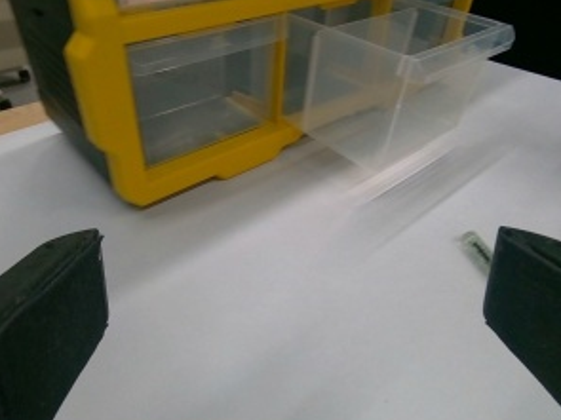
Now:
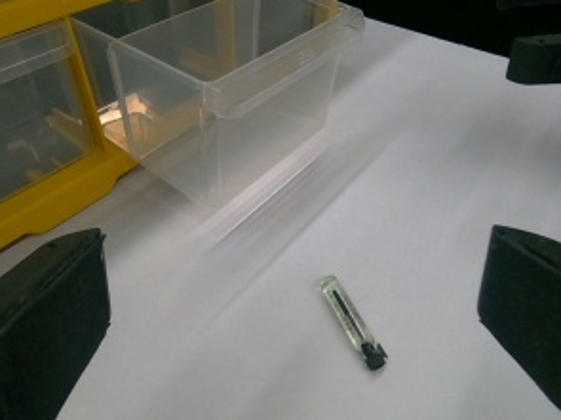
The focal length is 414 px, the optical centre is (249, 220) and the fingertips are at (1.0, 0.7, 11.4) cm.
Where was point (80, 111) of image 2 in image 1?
[269, 89]
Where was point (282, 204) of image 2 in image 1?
[419, 183]
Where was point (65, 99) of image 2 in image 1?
[249, 83]
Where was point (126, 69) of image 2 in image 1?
[325, 53]
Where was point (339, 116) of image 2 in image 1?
[465, 126]
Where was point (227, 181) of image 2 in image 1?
[392, 148]
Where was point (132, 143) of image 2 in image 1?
[307, 115]
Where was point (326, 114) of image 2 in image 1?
[459, 118]
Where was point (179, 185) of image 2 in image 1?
[344, 152]
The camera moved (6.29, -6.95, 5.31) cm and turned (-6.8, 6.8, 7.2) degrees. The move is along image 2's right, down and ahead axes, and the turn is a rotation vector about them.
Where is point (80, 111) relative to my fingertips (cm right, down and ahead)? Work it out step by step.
In image 1: (269, 89)
Lens distortion: small
Corrected for the turn = (269, 89) rotated by (6.8, -6.8, -7.2) degrees = (199, 34)
Parallax in x = 199 - 80 = 119 px
Pixels from centre = 199 - 249 = -50 px
Depth = (focal length × move right - pixels from centre × move ahead) / parallax = (414 × 6.29 - (-50) × 5.31) / 119 = (2604.06 - (-265.5)) / 119 = 2869.56 / 119 = 24.1 cm
Right of the camera = (x - centre x) × depth / focal length = (80 - 249) × 24.1 / 414 = -9.8 cm
Down from the camera = (y - centre y) × depth / focal length = (111 - 220) × 24.1 / 414 = -6.3 cm
Offset = (right, down, depth) - fingertips = (-9.8, -6.3, 24.1) - (1.0, 0.7, 11.4) = (-10.8, -7.0, 12.7) cm
Is that point where the fingertips would close? no
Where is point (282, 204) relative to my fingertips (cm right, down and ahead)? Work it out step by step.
In image 1: (419, 183)
Lens distortion: small
Corrected for the turn = (419, 183) rotated by (6.8, -6.8, -7.2) degrees = (358, 118)
Parallax in y = 118 - 204 = -86 px
Pixels from centre = 118 - 220 = -102 px
Depth = (focal length × move down - pixels from centre × move ahead) / parallax = (414 × (-6.95) - (-102) × 5.31) / (-86) = (-2877.3 - (-541.62)) / (-86) = -2335.68 / (-86) = 27.2 cm
Right of the camera = (x - centre x) × depth / focal length = (282 - 249) × 27.2 / 414 = 2.2 cm
Down from the camera = (y - centre y) × depth / focal length = (204 - 220) × 27.2 / 414 = -1.1 cm
Offset = (right, down, depth) - fingertips = (2.2, -1.1, 27.2) - (1.0, 0.7, 11.4) = (1.2, -1.8, 15.8) cm
Is that point where the fingertips would close? no
